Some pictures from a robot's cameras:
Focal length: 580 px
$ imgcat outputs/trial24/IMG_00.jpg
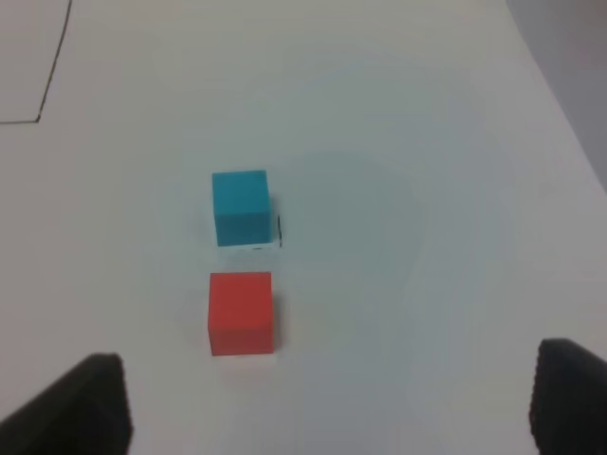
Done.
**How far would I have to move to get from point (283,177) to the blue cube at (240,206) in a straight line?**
8.0 centimeters

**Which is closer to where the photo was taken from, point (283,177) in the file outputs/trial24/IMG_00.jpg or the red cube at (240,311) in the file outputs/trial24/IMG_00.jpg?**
The red cube at (240,311) in the file outputs/trial24/IMG_00.jpg

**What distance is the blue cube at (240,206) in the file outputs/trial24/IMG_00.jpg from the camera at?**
40.2 centimeters

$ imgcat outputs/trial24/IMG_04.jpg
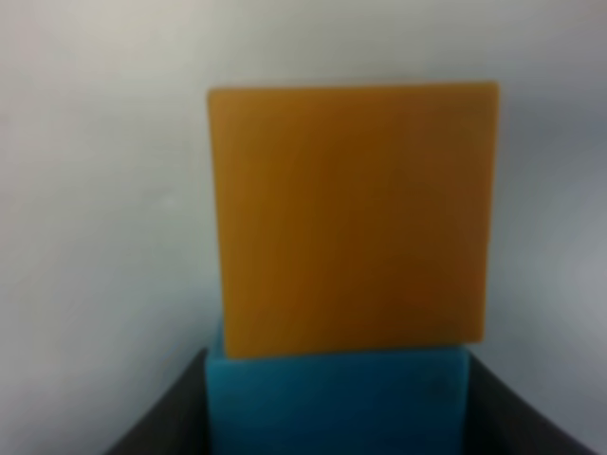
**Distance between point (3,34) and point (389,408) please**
9.3 centimeters

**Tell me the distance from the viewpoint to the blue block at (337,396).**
9.2 centimeters

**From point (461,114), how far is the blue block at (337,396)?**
4.7 centimeters

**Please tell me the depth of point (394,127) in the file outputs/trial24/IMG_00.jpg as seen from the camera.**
52.1 centimeters

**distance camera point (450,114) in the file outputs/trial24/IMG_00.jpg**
53.8 centimeters

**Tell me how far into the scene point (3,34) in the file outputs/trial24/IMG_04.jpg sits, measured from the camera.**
10.4 centimeters

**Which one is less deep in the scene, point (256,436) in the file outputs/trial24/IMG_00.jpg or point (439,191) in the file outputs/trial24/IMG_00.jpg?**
Point (256,436) in the file outputs/trial24/IMG_00.jpg

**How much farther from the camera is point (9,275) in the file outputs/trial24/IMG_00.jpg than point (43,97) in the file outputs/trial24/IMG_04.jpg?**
29.0 centimeters

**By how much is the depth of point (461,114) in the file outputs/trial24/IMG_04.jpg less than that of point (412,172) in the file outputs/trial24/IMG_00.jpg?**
40.8 centimeters

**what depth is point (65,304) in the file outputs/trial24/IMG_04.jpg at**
11.9 centimeters

